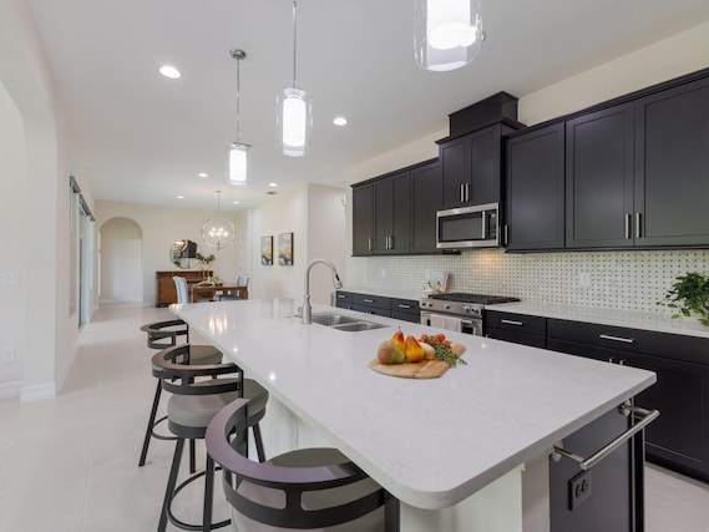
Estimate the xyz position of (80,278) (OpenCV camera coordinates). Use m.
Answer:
(-4.66, 0.21, 6.34)

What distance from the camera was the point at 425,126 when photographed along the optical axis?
4168 millimetres

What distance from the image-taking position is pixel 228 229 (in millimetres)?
9139

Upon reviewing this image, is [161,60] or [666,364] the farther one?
[161,60]

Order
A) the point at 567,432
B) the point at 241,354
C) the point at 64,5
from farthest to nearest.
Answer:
the point at 64,5, the point at 241,354, the point at 567,432

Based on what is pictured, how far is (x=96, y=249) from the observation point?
9004mm

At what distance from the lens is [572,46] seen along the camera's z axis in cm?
265

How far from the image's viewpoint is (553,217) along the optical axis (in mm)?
2958

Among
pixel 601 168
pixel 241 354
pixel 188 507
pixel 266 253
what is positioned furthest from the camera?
pixel 266 253

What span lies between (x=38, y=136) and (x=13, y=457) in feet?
8.45

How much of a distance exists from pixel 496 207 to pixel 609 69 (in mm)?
1288

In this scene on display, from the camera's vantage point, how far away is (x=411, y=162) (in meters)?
4.76

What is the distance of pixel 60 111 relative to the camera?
3.51 meters

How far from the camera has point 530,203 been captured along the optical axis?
123 inches

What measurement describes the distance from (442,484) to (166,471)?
218 cm

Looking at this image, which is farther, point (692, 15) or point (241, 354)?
point (692, 15)

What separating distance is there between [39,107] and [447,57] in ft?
10.8

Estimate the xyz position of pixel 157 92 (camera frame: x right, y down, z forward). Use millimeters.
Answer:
(-1777, -1562, 3371)

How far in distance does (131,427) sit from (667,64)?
15.1ft

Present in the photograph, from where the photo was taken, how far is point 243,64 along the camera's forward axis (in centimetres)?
289

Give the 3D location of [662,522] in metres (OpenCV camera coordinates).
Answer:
(1.48, 1.24, 1.82)

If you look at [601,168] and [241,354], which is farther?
[601,168]

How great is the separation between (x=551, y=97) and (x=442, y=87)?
94 centimetres
